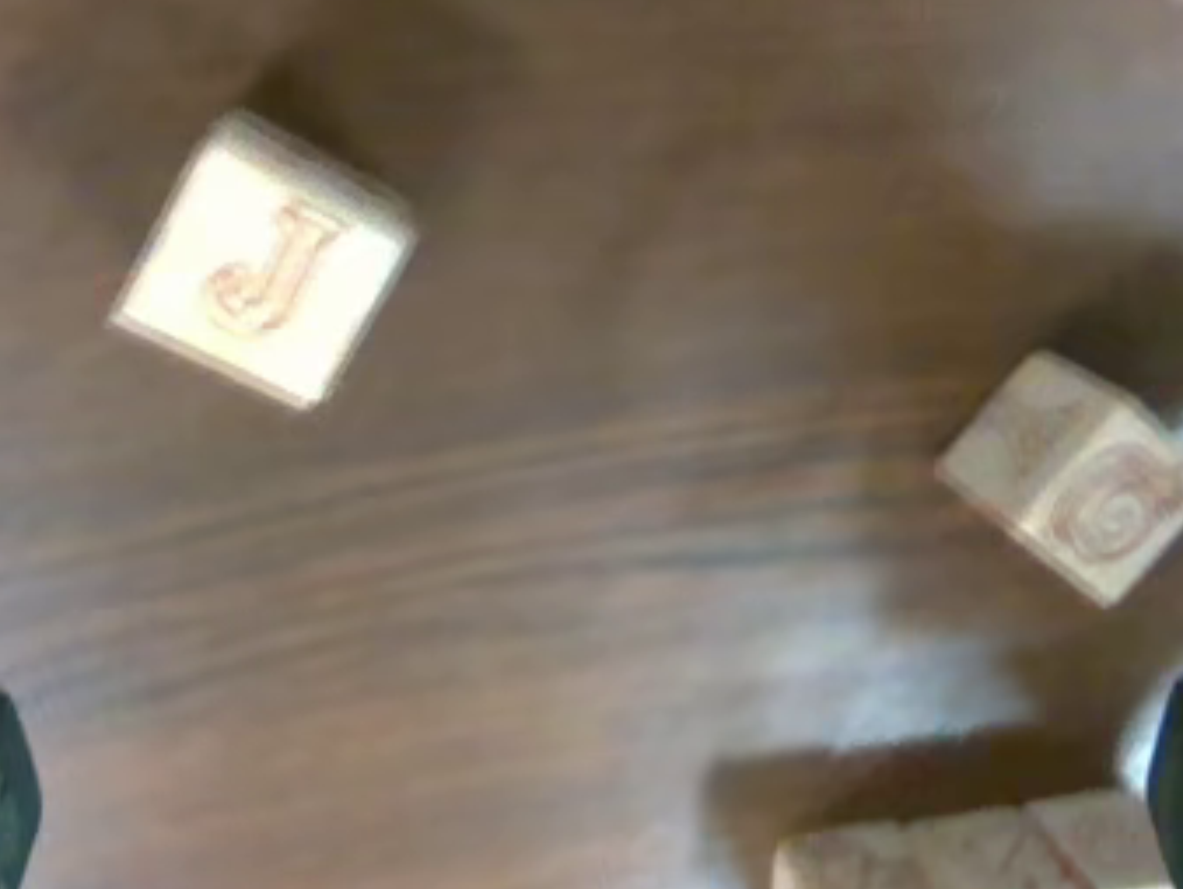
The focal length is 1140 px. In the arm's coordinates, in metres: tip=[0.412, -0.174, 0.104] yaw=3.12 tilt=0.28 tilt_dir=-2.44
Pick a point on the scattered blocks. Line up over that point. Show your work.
Scattered blocks: at (1072, 474)
Spot straight below the gripper: (462, 367)
Offset right in the picture ≈ 0.103 m
Offset up in the picture ≈ -0.017 m
Picture right, in the arm's axes = (cos(yaw), sin(yaw)) = (cos(3.12), sin(3.12)) = (-1.000, 0.022)
Picture up, in the arm's axes = (-sin(yaw), cos(yaw)) = (-0.022, -1.000)
Move = offset right × picture right + offset up × picture up = 0.103 × (-1.000, 0.022) + (-0.017) × (-0.022, -1.000) = (-0.103, 0.019) m
New position = tip + move = (0.412, -0.174) + (-0.103, 0.019) = (0.309, -0.155) m
Distance to move = √((-0.103)² + 0.019²) = 0.105 m
Lined up to begin with (within 0.02 m)? 0.105 ≥ 0.02, so no
